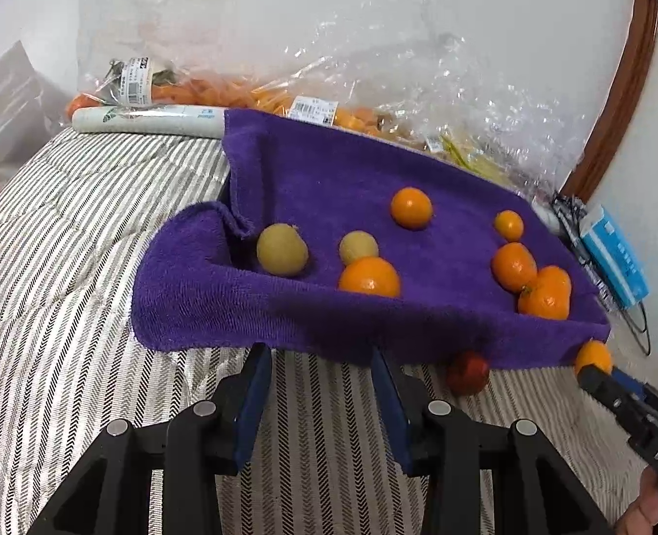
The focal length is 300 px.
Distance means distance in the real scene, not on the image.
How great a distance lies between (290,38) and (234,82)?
0.303 ft

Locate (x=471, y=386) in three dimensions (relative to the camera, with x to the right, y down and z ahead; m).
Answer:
(0.075, 0.061, 0.136)

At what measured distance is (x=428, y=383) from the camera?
0.483ft

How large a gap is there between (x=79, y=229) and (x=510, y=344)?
0.951 feet

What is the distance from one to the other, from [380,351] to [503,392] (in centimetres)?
11.3

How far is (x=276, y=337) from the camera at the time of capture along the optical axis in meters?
0.134

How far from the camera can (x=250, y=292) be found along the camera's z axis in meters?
0.117

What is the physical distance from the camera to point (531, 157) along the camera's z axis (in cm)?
32.1

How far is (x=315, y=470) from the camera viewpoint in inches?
4.08

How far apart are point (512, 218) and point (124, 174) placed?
369 millimetres

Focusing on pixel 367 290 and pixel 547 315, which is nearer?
pixel 367 290

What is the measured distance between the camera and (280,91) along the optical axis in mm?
323

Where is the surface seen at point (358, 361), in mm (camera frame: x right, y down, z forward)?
(15, 47, 145)

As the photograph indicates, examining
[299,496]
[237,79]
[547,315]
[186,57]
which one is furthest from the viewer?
[237,79]

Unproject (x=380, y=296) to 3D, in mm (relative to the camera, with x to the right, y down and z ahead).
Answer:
(23, 13, 131)

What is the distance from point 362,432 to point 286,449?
3.6cm

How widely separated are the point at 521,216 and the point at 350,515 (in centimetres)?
35.4

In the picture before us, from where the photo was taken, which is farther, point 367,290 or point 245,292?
point 367,290

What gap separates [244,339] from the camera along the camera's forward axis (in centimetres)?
13.2

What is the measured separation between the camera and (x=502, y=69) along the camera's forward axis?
0.366 m

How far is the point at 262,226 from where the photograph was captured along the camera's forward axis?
175mm

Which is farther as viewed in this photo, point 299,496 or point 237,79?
point 237,79

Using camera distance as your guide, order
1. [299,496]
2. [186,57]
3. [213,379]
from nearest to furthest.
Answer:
[299,496] < [213,379] < [186,57]
